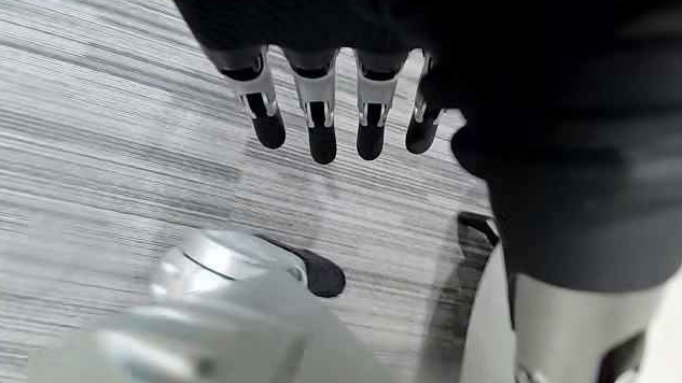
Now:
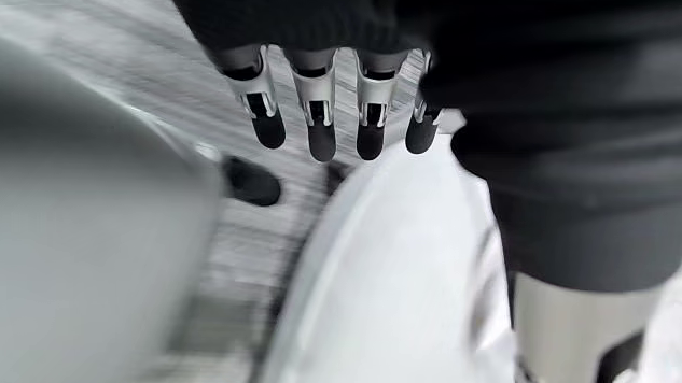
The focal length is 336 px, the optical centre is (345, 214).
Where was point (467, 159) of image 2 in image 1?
on the gripper
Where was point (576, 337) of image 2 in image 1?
on the gripper
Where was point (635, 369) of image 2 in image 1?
on the gripper
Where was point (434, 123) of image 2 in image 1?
on the gripper
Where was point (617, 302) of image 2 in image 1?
on the gripper
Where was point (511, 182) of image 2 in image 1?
on the gripper
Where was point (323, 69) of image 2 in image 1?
on the gripper
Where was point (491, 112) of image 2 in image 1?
on the gripper
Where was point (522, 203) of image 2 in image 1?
on the gripper
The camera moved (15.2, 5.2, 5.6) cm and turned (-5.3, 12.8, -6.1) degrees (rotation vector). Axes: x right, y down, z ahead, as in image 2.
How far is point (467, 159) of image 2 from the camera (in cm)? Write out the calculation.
In image 1: it moves with the camera, so can't triangulate
Estimated depth ≈ 6.7 cm
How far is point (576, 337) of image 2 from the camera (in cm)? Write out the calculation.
In image 1: it moves with the camera, so can't triangulate
Estimated depth ≈ 6.7 cm
